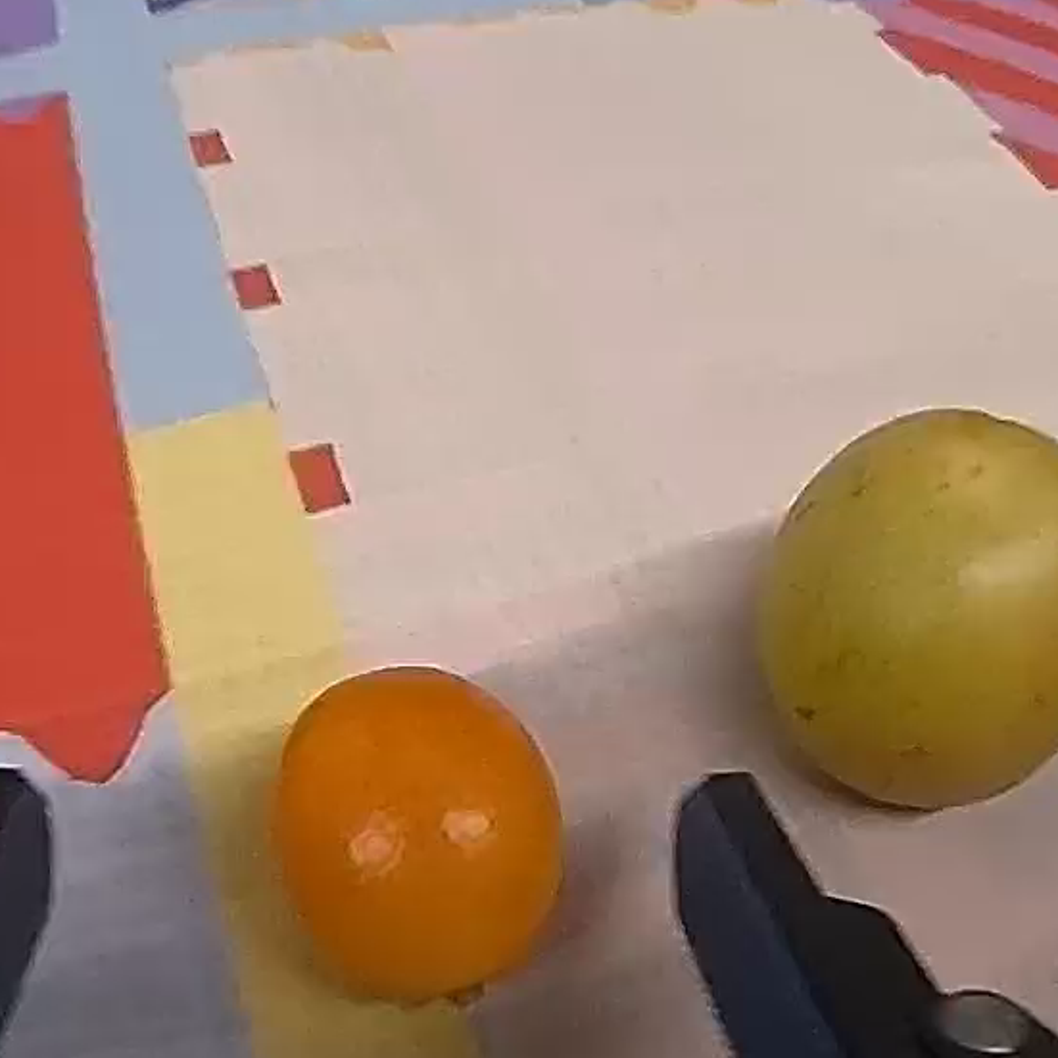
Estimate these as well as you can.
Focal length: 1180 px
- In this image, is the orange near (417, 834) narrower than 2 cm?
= No.
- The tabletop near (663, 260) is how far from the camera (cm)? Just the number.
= 21.9
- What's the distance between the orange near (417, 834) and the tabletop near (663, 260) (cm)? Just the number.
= 14.0
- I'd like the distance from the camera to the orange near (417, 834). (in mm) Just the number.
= 117
